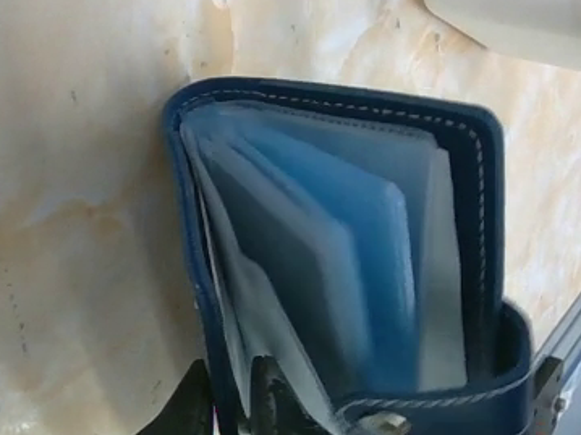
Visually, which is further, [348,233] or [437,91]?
[437,91]

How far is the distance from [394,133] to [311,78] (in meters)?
0.072

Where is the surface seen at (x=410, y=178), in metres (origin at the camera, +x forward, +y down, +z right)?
(0.142, -0.007, 0.023)

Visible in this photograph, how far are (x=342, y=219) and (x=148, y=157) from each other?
0.052 m

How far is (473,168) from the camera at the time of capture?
140 millimetres

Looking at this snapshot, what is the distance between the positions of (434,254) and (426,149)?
0.069 feet

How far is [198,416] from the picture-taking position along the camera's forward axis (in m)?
0.120

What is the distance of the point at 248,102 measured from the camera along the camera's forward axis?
15.8cm

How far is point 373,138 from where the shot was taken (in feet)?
0.473

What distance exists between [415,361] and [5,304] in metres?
0.086

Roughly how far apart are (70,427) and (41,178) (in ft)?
0.202

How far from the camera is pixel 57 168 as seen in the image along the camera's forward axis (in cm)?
14.5

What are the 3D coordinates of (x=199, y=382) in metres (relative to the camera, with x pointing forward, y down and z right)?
(0.139, 0.033, -0.018)

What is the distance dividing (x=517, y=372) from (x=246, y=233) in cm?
5.9

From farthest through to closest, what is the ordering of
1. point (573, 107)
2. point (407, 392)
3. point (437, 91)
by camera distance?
point (573, 107) > point (437, 91) > point (407, 392)

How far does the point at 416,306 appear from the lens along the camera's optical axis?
0.468 feet

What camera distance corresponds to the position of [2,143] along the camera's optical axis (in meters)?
0.134

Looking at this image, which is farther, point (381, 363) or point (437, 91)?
point (437, 91)

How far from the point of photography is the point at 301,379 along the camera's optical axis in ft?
0.463

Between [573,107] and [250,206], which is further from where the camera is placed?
[573,107]

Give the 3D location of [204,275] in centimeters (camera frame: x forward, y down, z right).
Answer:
(14.1, 1.2, -1.8)

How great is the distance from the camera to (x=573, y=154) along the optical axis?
1.430ft

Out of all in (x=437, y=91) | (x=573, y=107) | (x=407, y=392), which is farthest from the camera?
(x=573, y=107)
